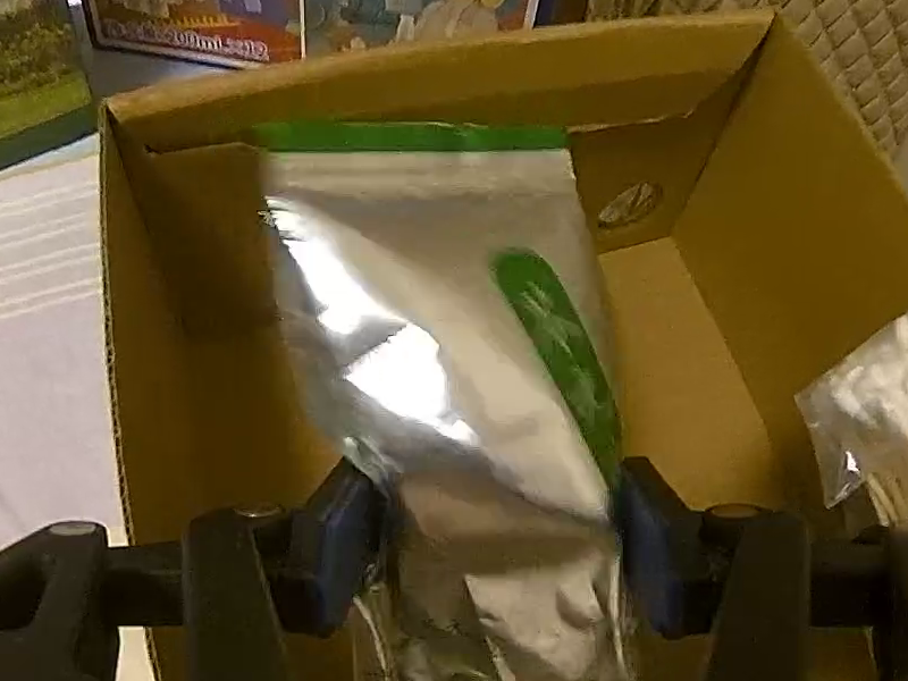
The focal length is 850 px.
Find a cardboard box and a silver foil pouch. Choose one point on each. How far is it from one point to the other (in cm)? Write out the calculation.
Cardboard box: at (754, 229), depth ≈ 30.8 cm
Silver foil pouch: at (433, 255), depth ≈ 14.0 cm
Gap in the image plane ≈ 10.7 cm
Depth gap = 30.8 - 14.0 = 16.8 cm
Distance = sqrt(gap in the image plane^2 + depth gap^2) = sqrt(10.7^2 + 16.8^2) = 19.9 cm
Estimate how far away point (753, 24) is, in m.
0.259
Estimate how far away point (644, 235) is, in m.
0.360
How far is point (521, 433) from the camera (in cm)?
12.8
